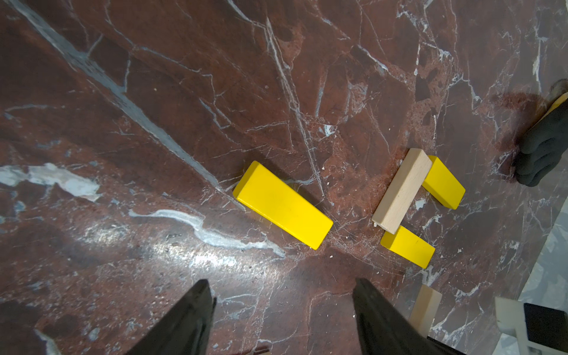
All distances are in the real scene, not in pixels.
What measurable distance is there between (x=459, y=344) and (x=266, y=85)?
602mm

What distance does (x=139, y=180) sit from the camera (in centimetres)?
12.9

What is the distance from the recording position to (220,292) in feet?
0.551

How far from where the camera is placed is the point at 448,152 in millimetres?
262

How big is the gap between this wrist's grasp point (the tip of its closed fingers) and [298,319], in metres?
0.148

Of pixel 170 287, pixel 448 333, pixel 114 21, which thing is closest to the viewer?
pixel 114 21

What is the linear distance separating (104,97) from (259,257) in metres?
0.151

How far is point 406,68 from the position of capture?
8.00 inches

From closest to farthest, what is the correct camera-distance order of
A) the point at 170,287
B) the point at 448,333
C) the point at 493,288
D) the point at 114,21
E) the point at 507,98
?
the point at 114,21, the point at 170,287, the point at 507,98, the point at 448,333, the point at 493,288

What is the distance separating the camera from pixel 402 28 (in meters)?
0.191

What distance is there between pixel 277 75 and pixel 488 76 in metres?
0.304

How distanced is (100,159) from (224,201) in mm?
79

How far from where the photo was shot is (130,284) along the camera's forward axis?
0.139 m

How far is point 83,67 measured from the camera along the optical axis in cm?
10.9

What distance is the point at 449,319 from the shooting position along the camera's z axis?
366 millimetres

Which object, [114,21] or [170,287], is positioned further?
[170,287]

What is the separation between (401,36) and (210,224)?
23.9 cm

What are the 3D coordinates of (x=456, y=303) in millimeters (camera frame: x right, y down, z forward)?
(319, 218, 366)

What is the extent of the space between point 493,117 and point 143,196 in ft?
1.446

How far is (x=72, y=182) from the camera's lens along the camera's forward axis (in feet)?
0.381

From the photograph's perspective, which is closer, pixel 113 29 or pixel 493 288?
pixel 113 29

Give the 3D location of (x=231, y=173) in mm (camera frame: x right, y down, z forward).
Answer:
(-39, -2, 153)

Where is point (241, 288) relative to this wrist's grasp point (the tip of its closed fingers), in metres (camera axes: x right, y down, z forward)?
(-0.037, 0.042, 0.081)

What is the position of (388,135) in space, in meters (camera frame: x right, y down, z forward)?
(0.112, -0.041, 0.212)

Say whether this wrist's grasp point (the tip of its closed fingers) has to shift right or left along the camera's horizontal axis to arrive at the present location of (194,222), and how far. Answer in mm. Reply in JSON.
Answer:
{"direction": "left", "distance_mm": 66}

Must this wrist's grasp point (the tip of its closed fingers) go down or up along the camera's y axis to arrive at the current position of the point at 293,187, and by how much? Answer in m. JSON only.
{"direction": "up", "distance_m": 0.042}

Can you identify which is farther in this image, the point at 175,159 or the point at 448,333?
the point at 448,333
